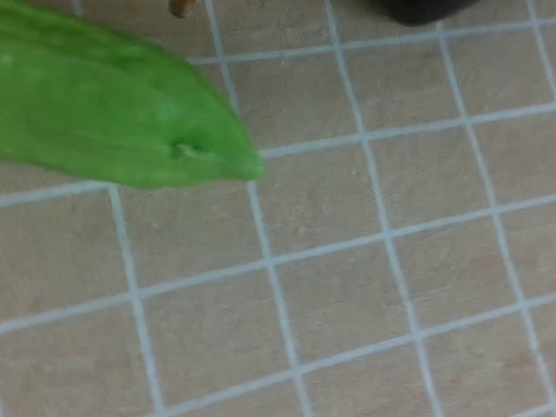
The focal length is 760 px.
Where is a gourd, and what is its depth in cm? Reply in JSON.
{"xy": [41, 89], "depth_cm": 22.7}
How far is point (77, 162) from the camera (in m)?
0.235
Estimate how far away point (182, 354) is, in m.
0.262
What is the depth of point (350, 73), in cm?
31.4
